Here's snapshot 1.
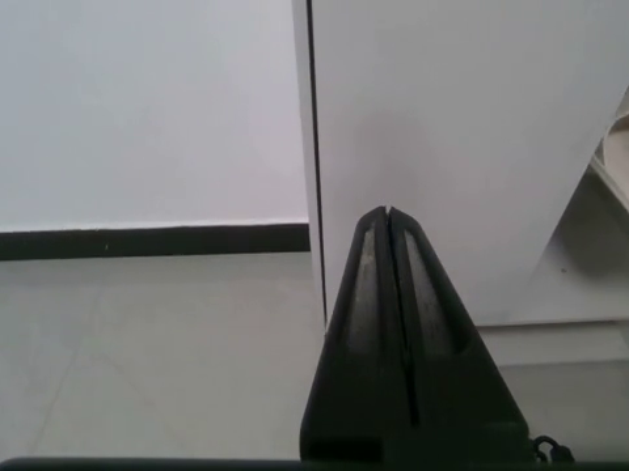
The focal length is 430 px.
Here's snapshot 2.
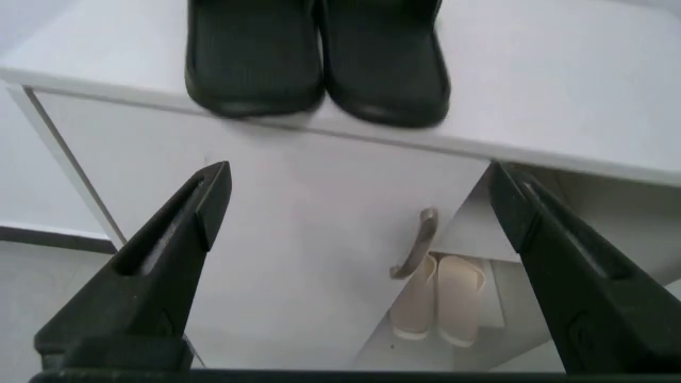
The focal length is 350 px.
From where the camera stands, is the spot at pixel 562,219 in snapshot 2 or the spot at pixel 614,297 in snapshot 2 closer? the spot at pixel 614,297 in snapshot 2
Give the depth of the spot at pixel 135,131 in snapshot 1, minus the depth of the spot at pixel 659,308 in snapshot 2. 532 mm
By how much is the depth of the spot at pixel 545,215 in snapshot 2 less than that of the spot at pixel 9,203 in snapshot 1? 597 mm
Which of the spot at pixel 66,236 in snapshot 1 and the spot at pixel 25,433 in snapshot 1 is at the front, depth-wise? the spot at pixel 25,433 in snapshot 1
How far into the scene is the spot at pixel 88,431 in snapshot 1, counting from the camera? 581 mm
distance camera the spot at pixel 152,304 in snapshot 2 74 mm
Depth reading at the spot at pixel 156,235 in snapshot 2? 88 mm
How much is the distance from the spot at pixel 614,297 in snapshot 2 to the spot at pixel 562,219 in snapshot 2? 25 mm
